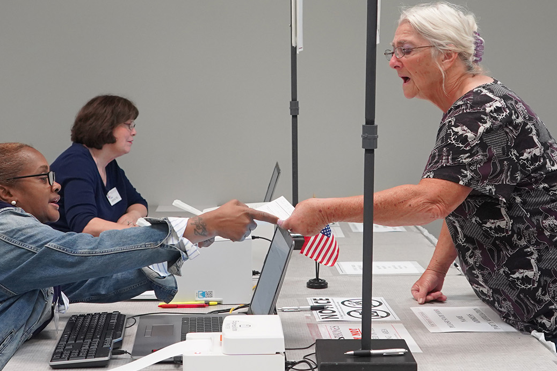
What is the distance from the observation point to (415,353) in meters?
1.71

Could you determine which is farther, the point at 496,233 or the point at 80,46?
the point at 80,46

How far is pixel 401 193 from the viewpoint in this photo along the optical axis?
1695 mm

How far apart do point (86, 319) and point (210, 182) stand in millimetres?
2224

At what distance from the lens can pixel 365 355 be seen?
1589 mm

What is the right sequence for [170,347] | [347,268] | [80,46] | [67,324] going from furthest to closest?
[80,46] → [347,268] → [67,324] → [170,347]

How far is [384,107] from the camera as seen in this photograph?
4.10 meters

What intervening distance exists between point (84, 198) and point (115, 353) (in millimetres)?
1248

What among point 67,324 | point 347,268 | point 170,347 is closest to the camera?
point 170,347

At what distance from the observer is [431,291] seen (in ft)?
7.12

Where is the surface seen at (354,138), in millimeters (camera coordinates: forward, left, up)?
(4118, -432, 268)

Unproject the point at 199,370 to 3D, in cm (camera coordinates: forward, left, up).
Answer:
(148, 16, -38)

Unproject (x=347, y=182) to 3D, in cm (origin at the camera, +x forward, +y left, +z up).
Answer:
(414, -40, 2)

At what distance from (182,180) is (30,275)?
8.13 feet

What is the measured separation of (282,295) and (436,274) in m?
0.49

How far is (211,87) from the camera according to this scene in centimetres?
404

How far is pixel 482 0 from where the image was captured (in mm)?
4013

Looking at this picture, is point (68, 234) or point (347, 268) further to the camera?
point (347, 268)

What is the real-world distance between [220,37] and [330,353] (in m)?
2.72

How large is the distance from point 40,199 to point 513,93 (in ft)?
3.99

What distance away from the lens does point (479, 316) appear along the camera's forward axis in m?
2.00

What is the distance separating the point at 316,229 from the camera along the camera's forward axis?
178cm

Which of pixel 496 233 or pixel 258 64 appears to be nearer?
pixel 496 233
